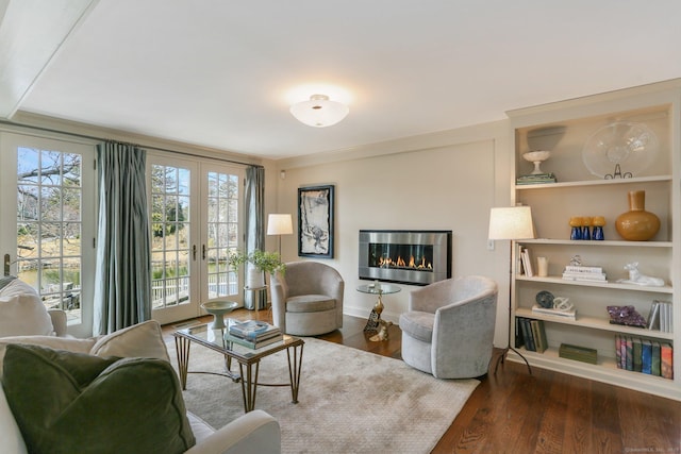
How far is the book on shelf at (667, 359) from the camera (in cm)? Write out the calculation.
Edges: (666, 343), (667, 378)
Actual span ≈ 28.0 cm
Span in the image = sqrt((667 - 666)^2 + (378 - 343)^2) = 35 px
Focal length ≈ 330 px
Distance = focal length * actual span / span in the image = 330 * 28.0 / 35 = 264.0 cm
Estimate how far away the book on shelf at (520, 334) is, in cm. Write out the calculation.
Edges: (519, 317), (519, 348)
Actual span ≈ 31.4 cm
Span in the image = 348 - 317 = 31 px
Distance = focal length * actual span / span in the image = 330 * 31.4 / 31 = 334.3 cm
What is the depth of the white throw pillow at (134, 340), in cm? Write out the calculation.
Edges: (89, 352), (169, 357)
Actual span ≈ 30.5 cm
Span in the image = sqrt((169 - 89)^2 + (357 - 352)^2) = 80 px
Distance = focal length * actual span / span in the image = 330 * 30.5 / 80 = 125.8 cm
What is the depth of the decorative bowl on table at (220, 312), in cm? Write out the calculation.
Edges: (201, 305), (237, 305)
Actual span ≈ 27.6 cm
Span in the image = 237 - 201 = 36 px
Distance = focal length * actual span / span in the image = 330 * 27.6 / 36 = 253.0 cm
